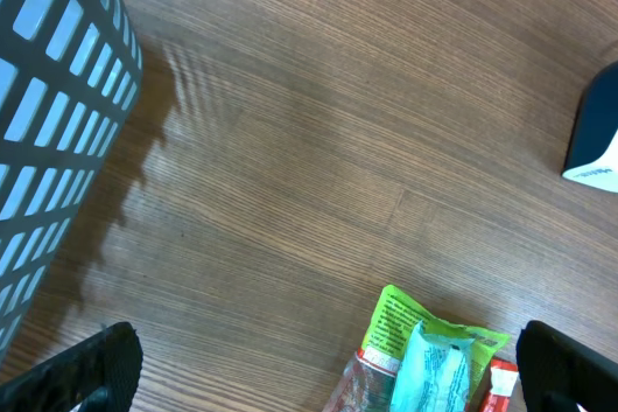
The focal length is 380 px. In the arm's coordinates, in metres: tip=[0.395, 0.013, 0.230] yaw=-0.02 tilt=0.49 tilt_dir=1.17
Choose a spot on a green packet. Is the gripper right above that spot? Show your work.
Green packet: at (398, 314)
Spot straight below the gripper: (276, 244)
Error right in the image ≈ 0.106 m
Error up in the image ≈ -0.060 m
Image right, in the arm's axes = (cos(yaw), sin(yaw)) = (cos(-0.02), sin(-0.02)) = (1.000, -0.020)
Image up, in the arm's axes = (-sin(yaw), cos(yaw)) = (0.020, 1.000)
Move = error right * image right + error up * image up = 0.106 * (1.000, -0.020) + (-0.060) * (0.020, 1.000) = (0.105, -0.062) m
New position = tip + move = (0.395, 0.013) + (0.105, -0.062) = (0.500, -0.049) m
Length of the move = sqrt(0.105^2 + (-0.062)^2) = 0.122 m
Lined up (within 0.02 m)? 0.122 >= 0.02, so no
